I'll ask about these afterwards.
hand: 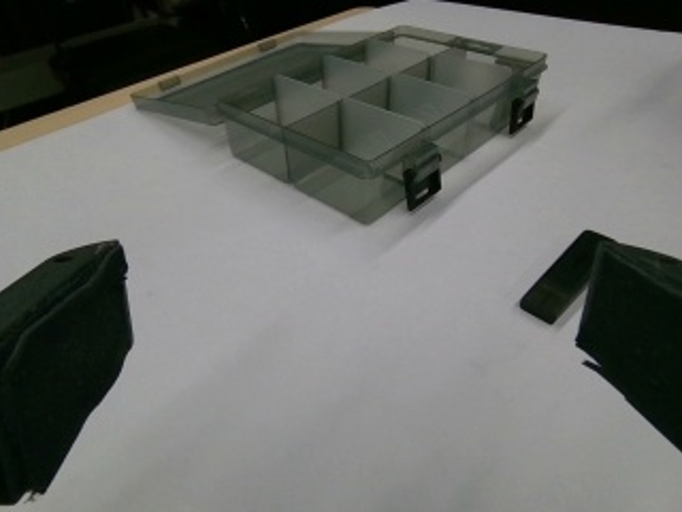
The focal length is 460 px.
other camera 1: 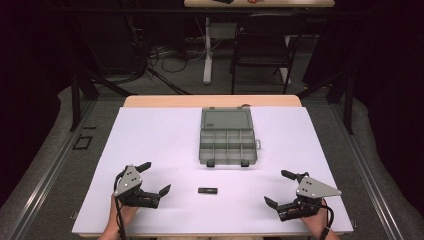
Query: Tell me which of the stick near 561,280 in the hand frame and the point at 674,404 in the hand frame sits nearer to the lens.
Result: The point at 674,404 in the hand frame
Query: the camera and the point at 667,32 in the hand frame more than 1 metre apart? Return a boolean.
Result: False
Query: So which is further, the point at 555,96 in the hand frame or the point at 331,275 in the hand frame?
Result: The point at 555,96 in the hand frame
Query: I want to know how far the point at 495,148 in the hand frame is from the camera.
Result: 0.316 metres
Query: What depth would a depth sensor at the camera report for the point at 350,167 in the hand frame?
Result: 0.233 metres
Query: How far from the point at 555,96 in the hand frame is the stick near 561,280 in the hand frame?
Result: 0.227 metres
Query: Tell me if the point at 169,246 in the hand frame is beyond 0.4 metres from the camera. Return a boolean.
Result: False
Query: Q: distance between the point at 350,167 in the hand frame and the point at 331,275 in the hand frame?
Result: 0.056 metres
